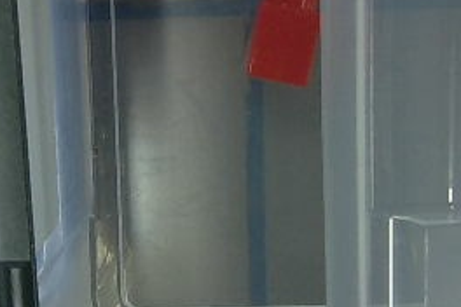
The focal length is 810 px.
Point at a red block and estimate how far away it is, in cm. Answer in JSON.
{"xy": [287, 28], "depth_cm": 38.8}
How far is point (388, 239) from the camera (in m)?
0.45
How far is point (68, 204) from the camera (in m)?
0.40
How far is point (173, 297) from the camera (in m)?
0.46
